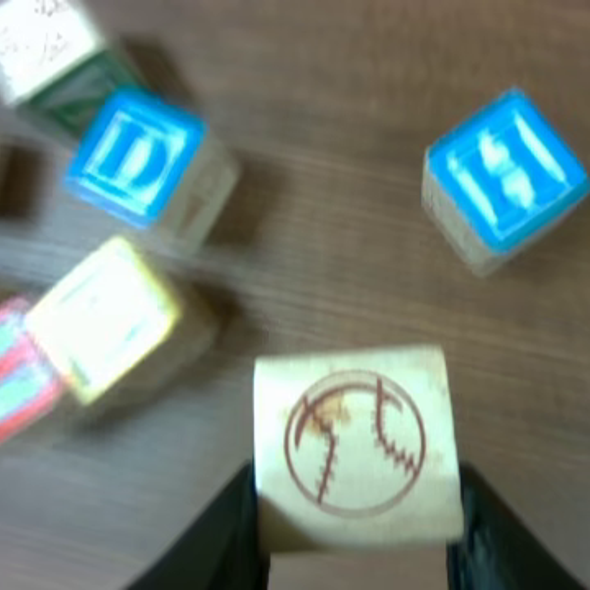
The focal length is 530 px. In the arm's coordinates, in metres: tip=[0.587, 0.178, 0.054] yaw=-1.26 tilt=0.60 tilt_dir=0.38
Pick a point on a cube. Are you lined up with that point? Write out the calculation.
Cube: at (507, 182)
Where the gripper would land, going straight down: (361, 488)
Error right in the picture ≈ 0.033 m
Error up in the picture ≈ 0.068 m
Picture right, in the arm's axes = (cos(yaw), sin(yaw)) = (cos(-1.26), sin(-1.26)) = (0.306, -0.952)
Picture up, in the arm's axes = (-sin(yaw), cos(yaw)) = (0.952, 0.306)
Move = error right × picture right + error up × picture up = 0.033 × (0.306, -0.952) + 0.068 × (0.952, 0.306) = (0.075, -0.011) m
New position = tip + move = (0.587, 0.178) + (0.075, -0.011) = (0.662, 0.167) m
Distance to move = √(0.075² + (-0.011)²) = 0.076 m
Lined up (within 0.02 m)? 0.076 ≥ 0.02, so no
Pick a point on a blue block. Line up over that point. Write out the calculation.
Blue block: at (140, 146)
Where the gripper would land, going straight down: (361, 488)
Error right in the picture ≈ -0.062 m
Error up in the picture ≈ 0.080 m
Picture right, in the arm's axes = (cos(yaw), sin(yaw)) = (cos(-1.26), sin(-1.26)) = (0.306, -0.952)
Picture up, in the arm's axes = (-sin(yaw), cos(yaw)) = (0.952, 0.306)
Move = error right × picture right + error up × picture up = -0.062 × (0.306, -0.952) + 0.080 × (0.952, 0.306) = (0.057, 0.084) m
New position = tip + move = (0.587, 0.178) + (0.057, 0.084) = (0.644, 0.262) m
Distance to move = √(0.057² + 0.084²) = 0.102 m
Lined up before moving (within 0.02 m)? 0.102 ≥ 0.02, so no
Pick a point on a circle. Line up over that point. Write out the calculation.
Circle: at (364, 390)
Where the gripper would land, going straight down: (361, 488)
Error right in the picture ≈ 0.000 m
Error up in the picture ≈ 0.018 m
Picture right, in the arm's axes = (cos(yaw), sin(yaw)) = (cos(-1.26), sin(-1.26)) = (0.306, -0.952)
Picture up, in the arm's axes = (-sin(yaw), cos(yaw)) = (0.952, 0.306)
Move = error right × picture right + error up × picture up = 0.000 × (0.306, -0.952) + 0.018 × (0.952, 0.306) = (0.017, 0.006) m
New position = tip + move = (0.587, 0.178) + (0.017, 0.006) = (0.604, 0.184) m
Distance to move = √(0.017² + 0.006²) = 0.018 m
Lined up before moving (within 0.02 m)? 0.018 < 0.02, so yes
